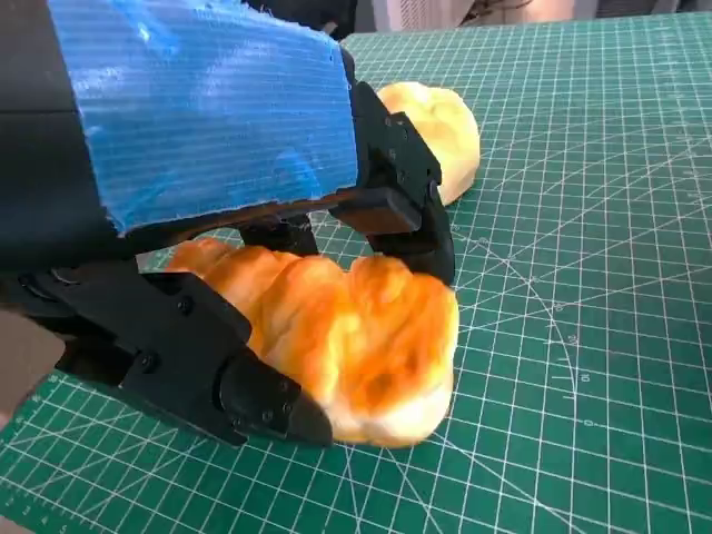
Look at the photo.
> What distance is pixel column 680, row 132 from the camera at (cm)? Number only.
23.2
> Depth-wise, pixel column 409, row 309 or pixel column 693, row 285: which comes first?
pixel column 409, row 309
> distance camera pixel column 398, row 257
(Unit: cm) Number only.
13.8
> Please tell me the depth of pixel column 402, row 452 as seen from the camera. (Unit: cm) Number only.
14.3
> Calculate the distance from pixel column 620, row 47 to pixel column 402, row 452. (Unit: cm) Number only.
32.8
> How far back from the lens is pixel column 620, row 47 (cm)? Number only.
31.1
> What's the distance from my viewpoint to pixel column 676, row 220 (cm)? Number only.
19.1
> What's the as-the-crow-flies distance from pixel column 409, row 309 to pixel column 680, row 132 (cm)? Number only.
20.8
